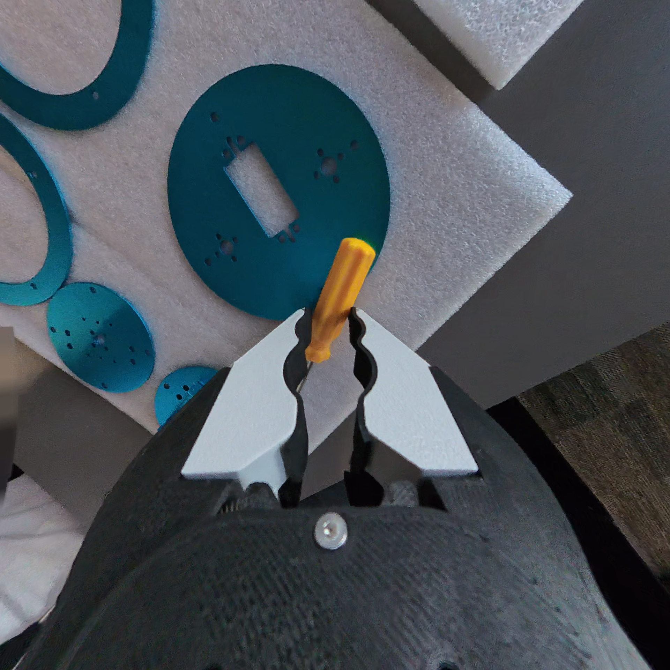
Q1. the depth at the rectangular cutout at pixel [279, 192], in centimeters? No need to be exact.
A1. 15

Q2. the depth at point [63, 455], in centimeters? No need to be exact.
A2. 25

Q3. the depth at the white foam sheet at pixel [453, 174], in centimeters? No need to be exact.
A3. 13

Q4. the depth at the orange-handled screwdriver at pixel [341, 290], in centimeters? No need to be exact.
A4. 14

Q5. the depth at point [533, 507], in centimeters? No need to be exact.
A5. 6

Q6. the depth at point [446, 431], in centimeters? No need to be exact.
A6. 7

